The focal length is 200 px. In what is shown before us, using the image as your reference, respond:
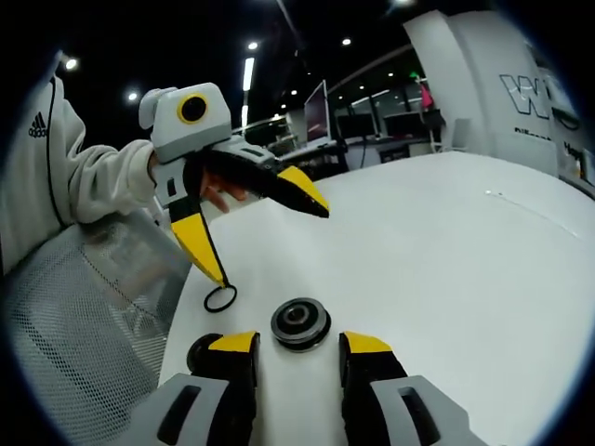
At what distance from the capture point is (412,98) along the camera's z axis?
230.8 cm

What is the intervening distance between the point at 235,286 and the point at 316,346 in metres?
0.129

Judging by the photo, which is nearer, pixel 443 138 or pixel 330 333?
pixel 330 333

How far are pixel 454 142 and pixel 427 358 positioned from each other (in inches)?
94.14

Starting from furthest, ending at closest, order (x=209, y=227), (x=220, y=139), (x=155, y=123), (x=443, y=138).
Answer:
(x=443, y=138)
(x=209, y=227)
(x=220, y=139)
(x=155, y=123)

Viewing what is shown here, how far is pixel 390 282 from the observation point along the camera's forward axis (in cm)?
16.2

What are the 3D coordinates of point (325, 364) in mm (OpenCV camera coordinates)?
(17, 86, 111)

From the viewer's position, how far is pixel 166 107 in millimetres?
104

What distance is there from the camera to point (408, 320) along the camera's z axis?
4.76 inches

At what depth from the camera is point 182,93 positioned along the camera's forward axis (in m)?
0.106

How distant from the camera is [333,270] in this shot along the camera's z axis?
7.91 inches

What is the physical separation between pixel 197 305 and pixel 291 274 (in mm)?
119

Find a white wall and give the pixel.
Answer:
(484,85)

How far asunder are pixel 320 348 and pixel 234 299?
0.113m

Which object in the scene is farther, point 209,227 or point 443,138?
point 443,138

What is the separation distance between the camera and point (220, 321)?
6.66 inches

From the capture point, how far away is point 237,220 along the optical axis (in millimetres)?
457

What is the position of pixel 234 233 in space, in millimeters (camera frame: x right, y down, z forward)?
(-131, -6, 381)
